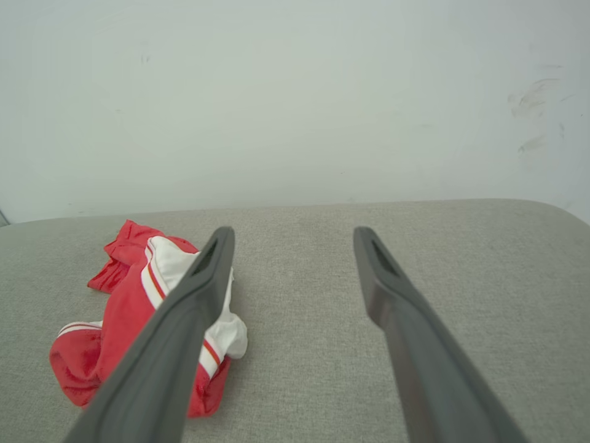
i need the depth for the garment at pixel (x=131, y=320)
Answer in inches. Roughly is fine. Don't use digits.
Nine inches
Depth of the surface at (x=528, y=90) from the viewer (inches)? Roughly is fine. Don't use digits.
Twenty-one inches
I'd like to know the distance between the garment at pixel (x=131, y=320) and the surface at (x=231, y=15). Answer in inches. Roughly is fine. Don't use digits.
Twenty-one inches
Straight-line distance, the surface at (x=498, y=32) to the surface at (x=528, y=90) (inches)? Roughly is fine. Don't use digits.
Five inches
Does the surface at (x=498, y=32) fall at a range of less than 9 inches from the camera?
Nope
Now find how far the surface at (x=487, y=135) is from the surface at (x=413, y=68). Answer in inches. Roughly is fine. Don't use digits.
Eight inches
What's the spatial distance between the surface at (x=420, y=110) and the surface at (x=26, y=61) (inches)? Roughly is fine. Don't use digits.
Thirty-three inches
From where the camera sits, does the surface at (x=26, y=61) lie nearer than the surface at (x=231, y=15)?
Nope
